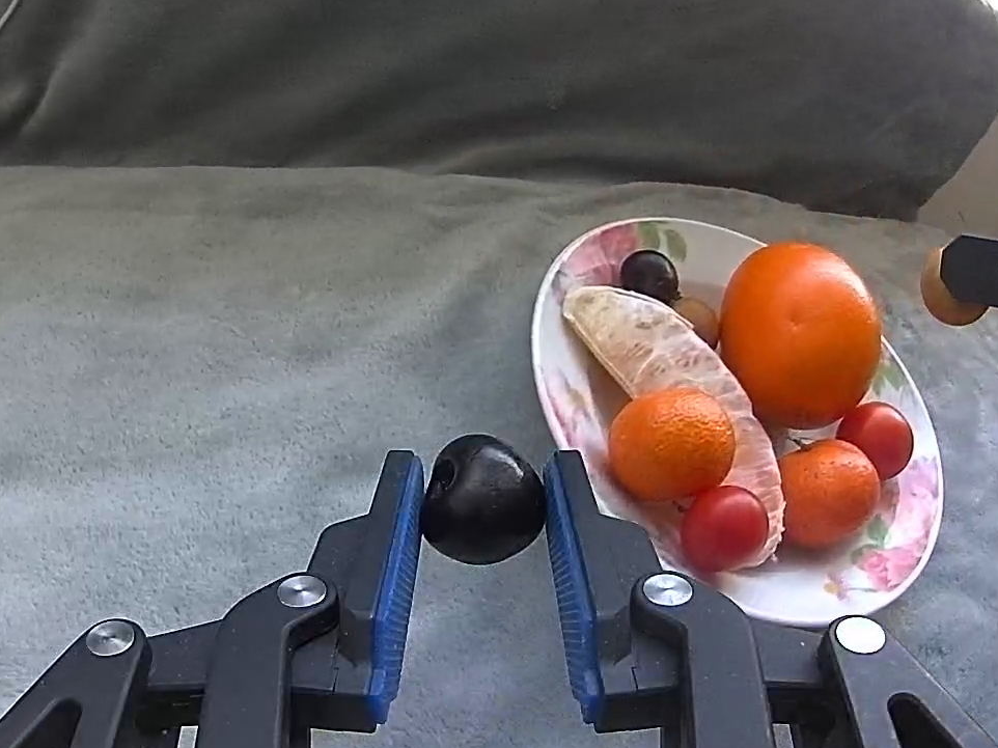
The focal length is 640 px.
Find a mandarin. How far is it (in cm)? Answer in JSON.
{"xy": [670, 443], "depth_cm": 16.5}
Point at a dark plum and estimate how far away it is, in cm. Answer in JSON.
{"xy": [482, 510], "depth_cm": 11.5}
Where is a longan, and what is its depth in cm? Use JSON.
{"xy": [938, 292], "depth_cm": 15.3}
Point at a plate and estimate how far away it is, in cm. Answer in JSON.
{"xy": [808, 598], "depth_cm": 16.0}
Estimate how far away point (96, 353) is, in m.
0.184
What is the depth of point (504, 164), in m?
0.335
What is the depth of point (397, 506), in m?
0.103
